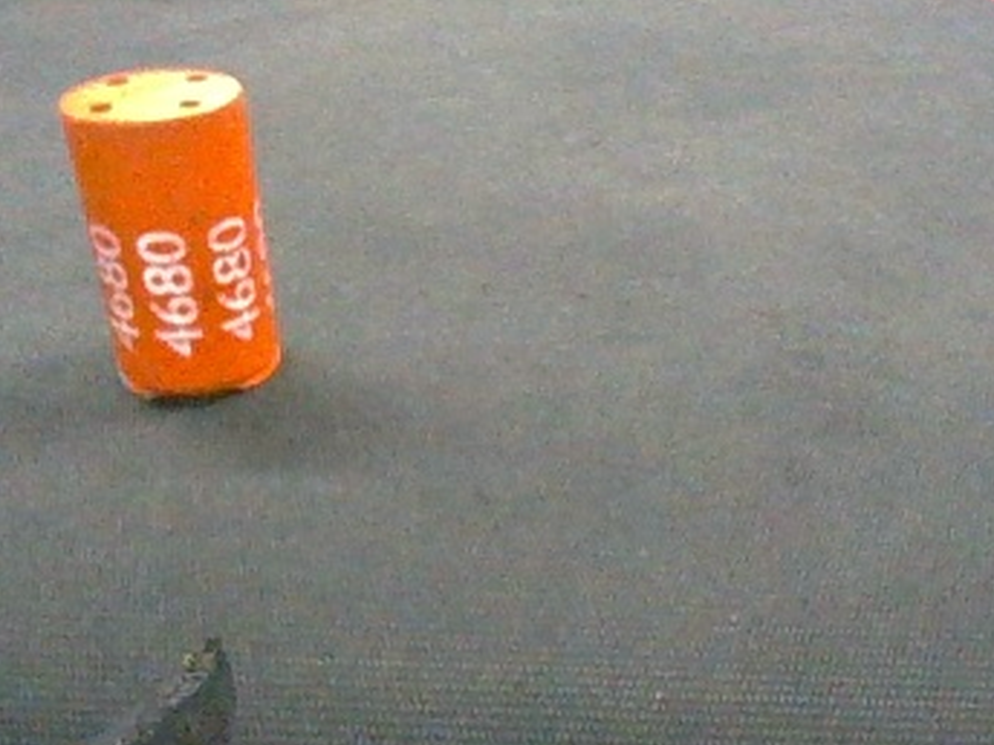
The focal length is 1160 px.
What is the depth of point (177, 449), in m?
0.299
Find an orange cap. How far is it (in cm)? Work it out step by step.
Location: (169, 235)
Edges: (147, 69), (195, 398)
Apparent span = √((195 − 147)² + (398 − 69)²) = 332 px
Actual span ≈ 8.7 cm
Depth = focal length × actual span ÷ apparent span = 1160 × 8.7 ÷ 332 = 30.4 cm
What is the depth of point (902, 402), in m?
0.327
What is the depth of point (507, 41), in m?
0.712
